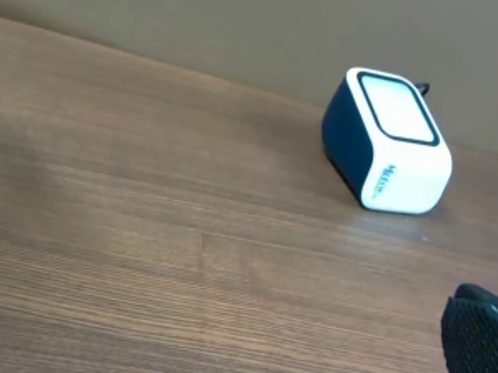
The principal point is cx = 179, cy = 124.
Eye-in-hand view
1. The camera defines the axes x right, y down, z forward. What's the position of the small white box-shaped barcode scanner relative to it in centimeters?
(17.8, 2.0, 46.4)
